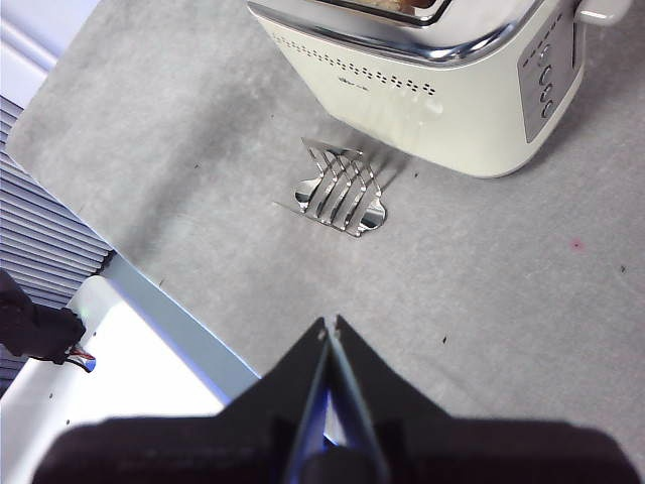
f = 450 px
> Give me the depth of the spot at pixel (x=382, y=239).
approximately 0.451 metres
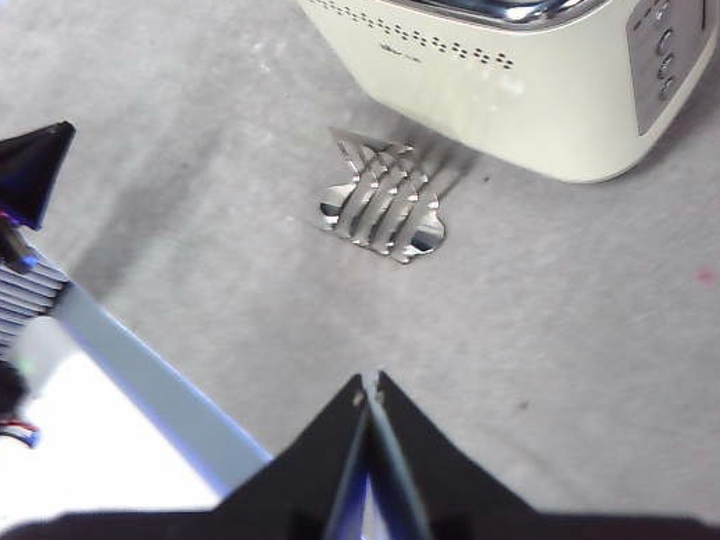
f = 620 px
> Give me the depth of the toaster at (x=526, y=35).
approximately 0.281 metres
